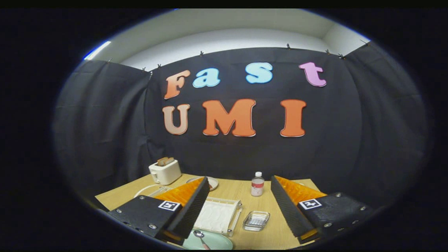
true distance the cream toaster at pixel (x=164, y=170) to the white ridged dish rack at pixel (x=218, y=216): 41.7 cm
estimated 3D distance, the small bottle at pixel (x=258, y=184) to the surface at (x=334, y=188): 67.6 cm
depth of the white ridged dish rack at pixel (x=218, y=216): 41.1 cm
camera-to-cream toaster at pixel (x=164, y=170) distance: 64.8 cm
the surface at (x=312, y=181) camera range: 63.5 cm
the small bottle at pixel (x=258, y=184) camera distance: 51.3 cm
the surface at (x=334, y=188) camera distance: 56.2 cm
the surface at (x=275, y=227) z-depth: 31.1 cm
